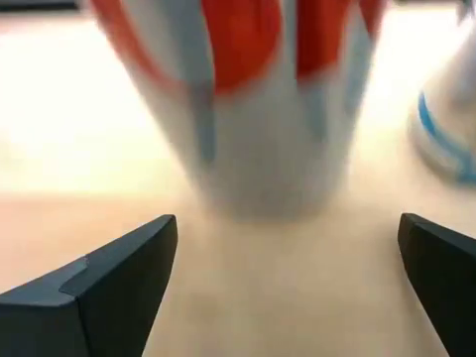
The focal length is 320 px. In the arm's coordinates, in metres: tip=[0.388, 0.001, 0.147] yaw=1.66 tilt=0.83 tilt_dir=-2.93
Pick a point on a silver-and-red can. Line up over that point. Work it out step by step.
Silver-and-red can: pixel (244, 109)
Spot straight below the gripper: (297, 243)
Error right in the image: about -0.010 m
Error up in the image: about 0.016 m
Image right, in the arm's axes = (cos(yaw), sin(yaw)) = (cos(1.66), sin(1.66)) = (-0.089, 0.996)
Image up, in the arm's axes = (-sin(yaw), cos(yaw)) = (-0.996, -0.089)
Move = error right * image right + error up * image up = -0.010 * (-0.089, 0.996) + 0.016 * (-0.996, -0.089) = (-0.015, -0.011) m
New position = tip + move = (0.388, 0.001) + (-0.015, -0.011) = (0.373, -0.010) m
Length of the move = sqrt((-0.015)^2 + (-0.011)^2) = 0.019 m
Lined up already (within 0.02 m)? 0.019 < 0.02, so yes
